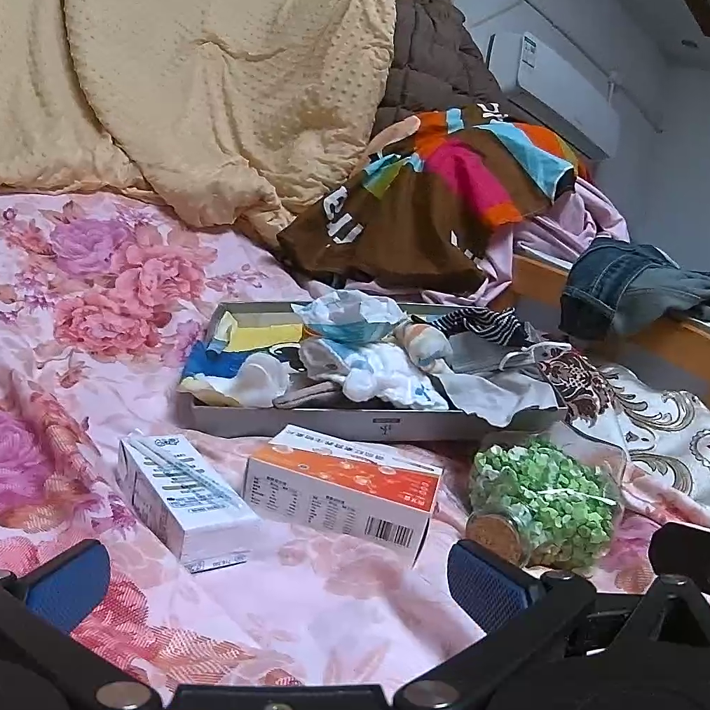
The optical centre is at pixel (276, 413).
> Report the vector from the camera to the small plush toy as three numbers in m, with axes x right, y down, z forward.
[0.132, -0.069, 0.460]
> What is the 3D position of the crumpled face mask relative to the camera, given as x, y, z in m with axes x right, y down, z forward?
[0.064, -0.090, 0.461]
